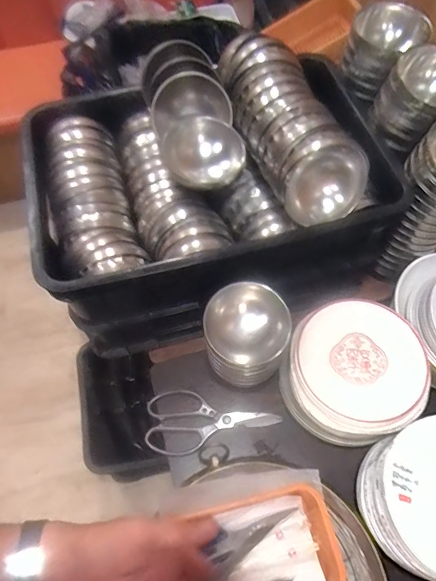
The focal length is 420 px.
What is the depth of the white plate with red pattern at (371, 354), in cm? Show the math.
Edges: (298, 363), (428, 363)
Physical size ≈ 18.4 cm
Size in the image = 428 - 298 = 130 px
Depth = focal length · physical size / size in the image = 420 · 18.4 / 130 = 59.4 cm
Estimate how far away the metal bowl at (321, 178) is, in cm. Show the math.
Edges: (329, 146), (328, 222)
Physical size ≈ 9.8 cm
Size in the image = √((329 - 328)² + (222 - 146)²) = 76 px
Depth = focal length · physical size / size in the image = 420 · 9.8 / 76 = 54.2 cm
